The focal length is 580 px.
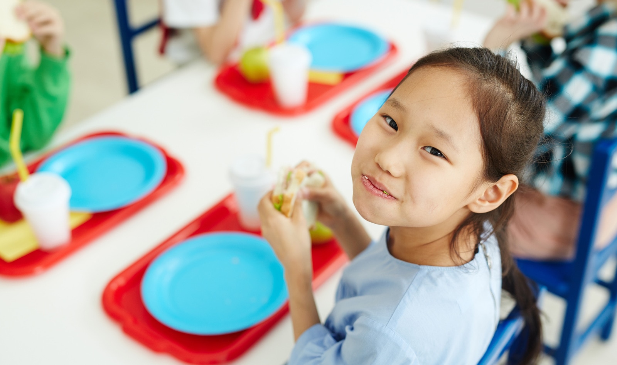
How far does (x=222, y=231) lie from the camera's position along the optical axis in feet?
3.58

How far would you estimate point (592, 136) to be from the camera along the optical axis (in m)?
1.16

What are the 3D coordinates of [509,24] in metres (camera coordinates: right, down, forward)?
(0.44, -0.34, 1.24)

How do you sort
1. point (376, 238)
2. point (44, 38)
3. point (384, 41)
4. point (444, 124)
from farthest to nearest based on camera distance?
point (384, 41) → point (44, 38) → point (376, 238) → point (444, 124)

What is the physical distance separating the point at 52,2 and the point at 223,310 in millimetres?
3545

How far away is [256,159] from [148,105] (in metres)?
0.48

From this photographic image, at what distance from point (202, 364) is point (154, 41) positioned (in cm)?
293

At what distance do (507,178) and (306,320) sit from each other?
0.33m

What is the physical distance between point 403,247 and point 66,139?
868 mm

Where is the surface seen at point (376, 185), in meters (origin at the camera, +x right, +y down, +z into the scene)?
(0.08, 0.00, 0.69)

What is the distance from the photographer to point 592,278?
1398 millimetres

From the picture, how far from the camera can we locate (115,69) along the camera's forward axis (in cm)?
317

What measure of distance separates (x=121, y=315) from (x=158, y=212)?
0.27 metres

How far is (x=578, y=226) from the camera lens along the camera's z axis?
1.20 meters

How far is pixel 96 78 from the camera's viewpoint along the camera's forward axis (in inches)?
122

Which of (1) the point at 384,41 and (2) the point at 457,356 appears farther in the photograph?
(1) the point at 384,41

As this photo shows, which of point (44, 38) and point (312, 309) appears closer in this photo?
point (312, 309)

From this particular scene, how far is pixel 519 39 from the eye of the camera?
1349mm

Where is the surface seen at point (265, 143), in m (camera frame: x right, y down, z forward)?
(-0.10, -0.09, 1.28)

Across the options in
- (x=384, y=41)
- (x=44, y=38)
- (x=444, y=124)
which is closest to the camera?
(x=444, y=124)

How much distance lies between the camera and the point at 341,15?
70.1 inches

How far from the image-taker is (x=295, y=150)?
1.24m
